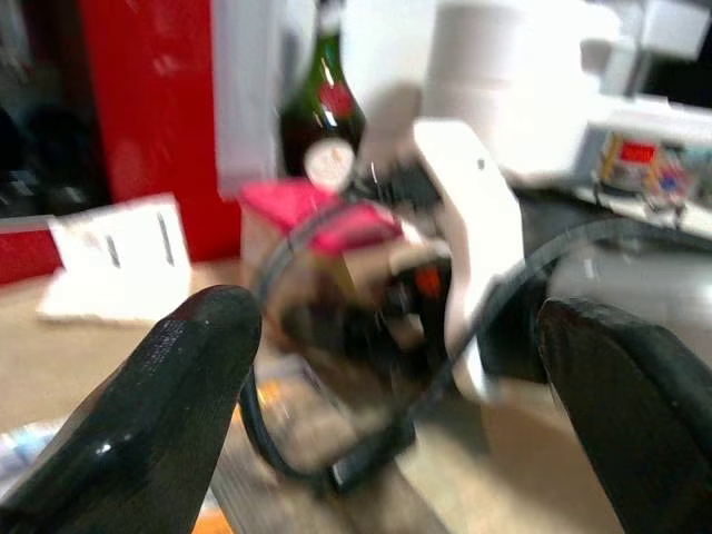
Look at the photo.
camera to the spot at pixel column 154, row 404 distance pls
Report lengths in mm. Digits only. 59
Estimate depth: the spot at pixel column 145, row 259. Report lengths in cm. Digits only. 29.4
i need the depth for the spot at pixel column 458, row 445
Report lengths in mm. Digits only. 194
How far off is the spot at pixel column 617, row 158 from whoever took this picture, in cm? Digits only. 60.0
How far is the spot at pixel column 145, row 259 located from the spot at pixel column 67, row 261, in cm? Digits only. 4.3
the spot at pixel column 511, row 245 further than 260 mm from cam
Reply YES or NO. NO
